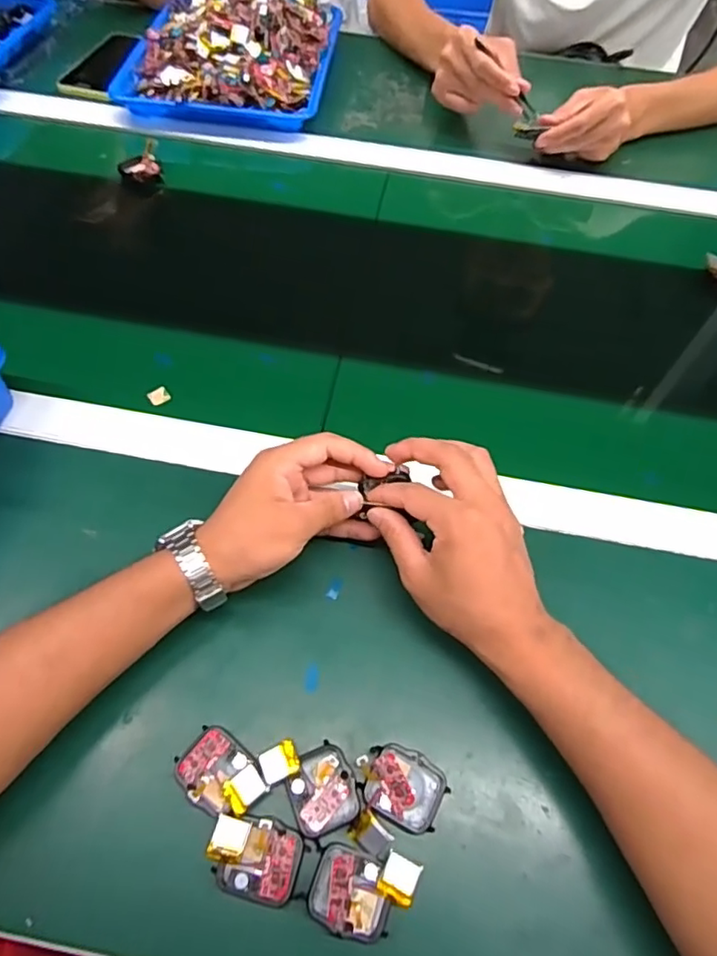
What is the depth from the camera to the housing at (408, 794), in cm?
34.0
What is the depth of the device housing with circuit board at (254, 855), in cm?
31.6
